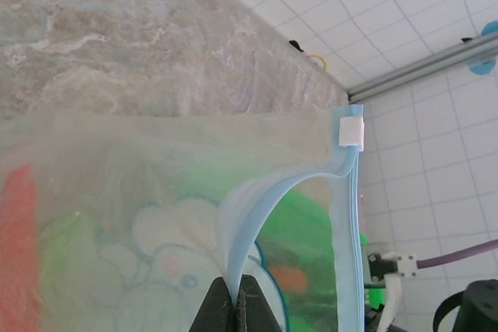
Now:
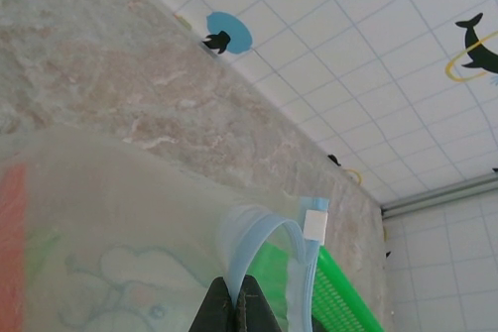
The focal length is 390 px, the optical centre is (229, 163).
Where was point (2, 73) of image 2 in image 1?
out of view
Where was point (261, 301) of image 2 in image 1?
on the gripper
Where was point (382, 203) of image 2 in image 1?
[348, 88]
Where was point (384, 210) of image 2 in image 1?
[351, 95]
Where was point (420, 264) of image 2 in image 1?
[387, 145]
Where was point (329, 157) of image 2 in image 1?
[290, 42]
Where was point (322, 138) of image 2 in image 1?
[282, 22]
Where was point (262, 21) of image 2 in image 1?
out of view
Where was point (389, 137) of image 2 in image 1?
[353, 13]
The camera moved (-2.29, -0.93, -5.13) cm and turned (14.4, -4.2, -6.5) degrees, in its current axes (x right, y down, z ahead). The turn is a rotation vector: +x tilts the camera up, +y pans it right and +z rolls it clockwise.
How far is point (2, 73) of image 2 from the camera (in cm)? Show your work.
In image 1: out of view, so can't triangulate
Depth: about 36.8 cm
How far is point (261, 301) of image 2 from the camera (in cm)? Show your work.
In image 1: it moves with the camera, so can't triangulate
Depth: about 7.8 cm
